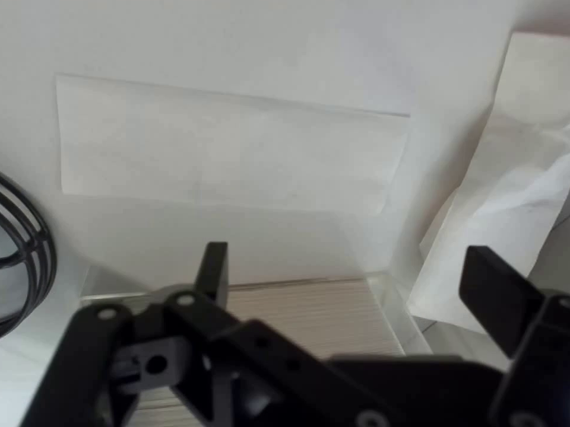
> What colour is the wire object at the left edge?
The wire object is black.
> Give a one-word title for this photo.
Paper
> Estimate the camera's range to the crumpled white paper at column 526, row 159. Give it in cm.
It's roughly 31.0 cm from the lens.
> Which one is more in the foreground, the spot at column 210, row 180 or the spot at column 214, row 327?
Going with the spot at column 214, row 327.
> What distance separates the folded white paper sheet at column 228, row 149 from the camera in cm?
The depth is 30.5 cm.
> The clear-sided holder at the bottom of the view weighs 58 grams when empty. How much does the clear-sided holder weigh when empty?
58 grams
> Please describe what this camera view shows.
A flat strip and a more rumpled, folded piece lie on a pale surface, with part of a round wire object at the left edge. A clear-sided holder with a stack of thin layers inside sits at the bottom. Parts of a gripper reach in from the lower edge.
